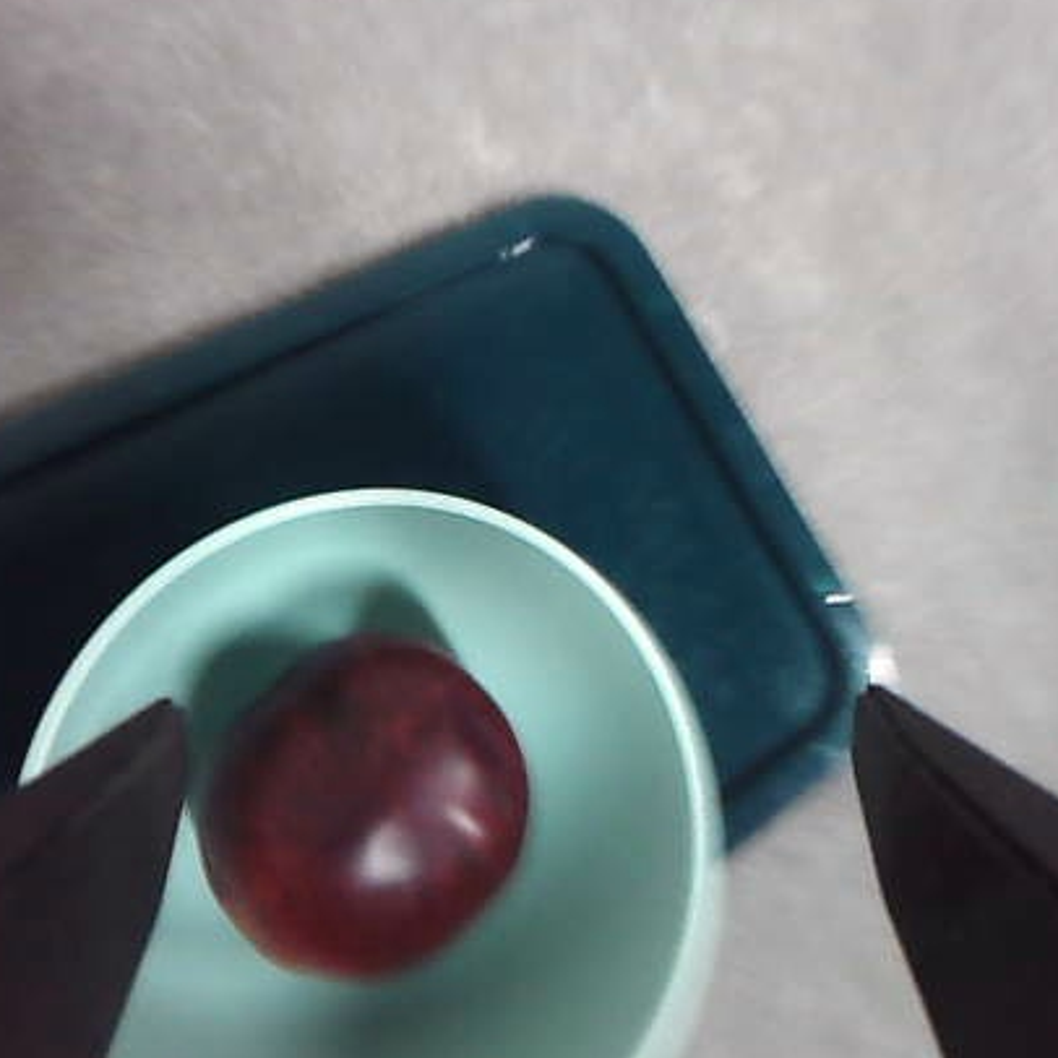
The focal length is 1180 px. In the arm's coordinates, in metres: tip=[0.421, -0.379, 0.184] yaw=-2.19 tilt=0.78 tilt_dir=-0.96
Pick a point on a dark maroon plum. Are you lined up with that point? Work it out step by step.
Dark maroon plum: pixel (366, 803)
Spot straight below the gripper: (356, 796)
Gap right in the picture ≈ 0.002 m
Gap up in the picture ≈ -0.001 m
Picture right, in the arm's axes = (cos(yaw), sin(yaw)) = (cos(-2.19), sin(-2.19)) = (-0.580, -0.814)
Picture up, in the arm's axes = (-sin(yaw), cos(yaw)) = (0.814, -0.580)
Move = gap right × picture right + gap up × picture up = 0.002 × (-0.580, -0.814) + (-0.001) × (0.814, -0.580) = (-0.002, -0.001) m
Goal = tip + move = (0.421, -0.379) + (-0.002, -0.001) = (0.419, -0.380) m
Distance to move = √((-0.002)² + (-0.001)²) = 0.002 m
Lined up (within 0.02 m)? 0.002 < 0.02, so yes
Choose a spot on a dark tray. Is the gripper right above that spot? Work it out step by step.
Dark tray: pixel (582, 386)
Spot straight below the gripper: (356, 796)
Gap right in the picture ≈ 0.061 m
Gap up in the picture ≈ 0.105 m
Picture right, in the arm's axes = (cos(yaw), sin(yaw)) = (cos(-2.19), sin(-2.19)) = (-0.580, -0.814)
Picture up, in the arm's axes = (-sin(yaw), cos(yaw)) = (0.814, -0.580)
Move = gap right × picture right + gap up × picture up = 0.061 × (-0.580, -0.814) + 0.105 × (0.814, -0.580) = (0.050, -0.111) m
Goal = tip + move = (0.421, -0.379) + (0.050, -0.111) = (0.471, -0.490) m
Distance to move = √(0.050² + (-0.111)²) = 0.122 m
Lined up (within 0.02 m)? 0.122 ≥ 0.02, so no
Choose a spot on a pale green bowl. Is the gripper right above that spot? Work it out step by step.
Pale green bowl: pixel (639, 676)
Spot straight below the gripper: (356, 796)
Gap right in the picture ≈ 0.053 m
Gap up in the picture ≈ 0.023 m
Picture right, in the arm's axes = (cos(yaw), sin(yaw)) = (cos(-2.19), sin(-2.19)) = (-0.580, -0.814)
Picture up, in the arm's axes = (-sin(yaw), cos(yaw)) = (0.814, -0.580)
Move = gap right × picture right + gap up × picture up = 0.053 × (-0.580, -0.814) + 0.023 × (0.814, -0.580) = (-0.012, -0.056) m
Goal = tip + move = (0.421, -0.379) + (-0.012, -0.056) = (0.409, -0.435) m
Distance to move = √((-0.012)² + (-0.056)²) = 0.057 m
Lined up (within 0.02 m)? 0.057 ≥ 0.02, so no
